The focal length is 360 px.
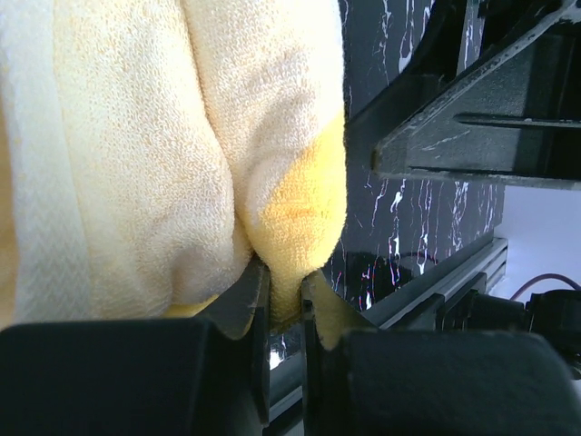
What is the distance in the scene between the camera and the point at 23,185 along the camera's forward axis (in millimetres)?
93

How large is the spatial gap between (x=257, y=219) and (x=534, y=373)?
103 mm

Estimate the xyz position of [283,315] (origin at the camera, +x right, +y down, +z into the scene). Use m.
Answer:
(-0.003, 0.035, 0.131)

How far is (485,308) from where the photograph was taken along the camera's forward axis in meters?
0.423

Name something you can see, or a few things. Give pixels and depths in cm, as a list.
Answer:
- yellow towel (192,154): 12.7 cm

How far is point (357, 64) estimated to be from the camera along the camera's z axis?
21.8 cm

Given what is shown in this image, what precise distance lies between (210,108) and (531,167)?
0.130 m

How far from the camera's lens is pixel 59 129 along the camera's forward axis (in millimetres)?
101

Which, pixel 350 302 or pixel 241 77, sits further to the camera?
pixel 350 302

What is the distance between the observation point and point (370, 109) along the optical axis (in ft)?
0.656

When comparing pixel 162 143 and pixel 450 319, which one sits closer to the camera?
pixel 162 143

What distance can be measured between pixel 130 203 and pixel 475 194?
0.457 meters

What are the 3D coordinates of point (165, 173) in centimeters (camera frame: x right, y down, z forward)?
(-4.4, -1.7, 12.3)

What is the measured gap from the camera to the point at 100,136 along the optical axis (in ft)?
0.359

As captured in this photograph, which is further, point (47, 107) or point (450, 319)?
point (450, 319)

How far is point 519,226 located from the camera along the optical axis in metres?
0.648

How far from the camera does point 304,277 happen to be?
12.4 cm

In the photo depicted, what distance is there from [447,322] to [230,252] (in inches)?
13.19
